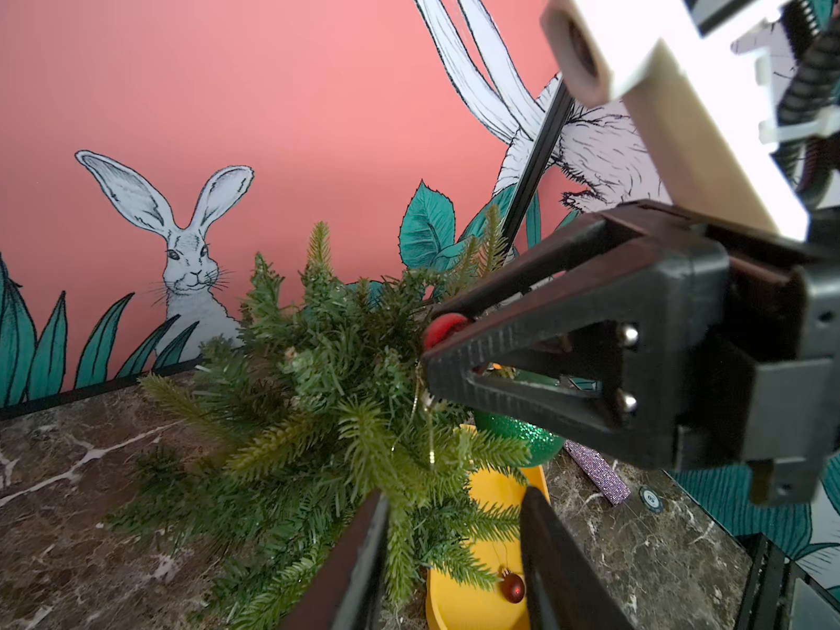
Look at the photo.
What is the distance between the camera and the small red ball at (x=511, y=587)?
(A) 16.8in
(B) 32.8in
(C) 124.8in
(D) 64.0in
Answer: A
right shift needed to reach the small red ball at (x=511, y=587)?
(A) No
(B) Yes
Answer: B
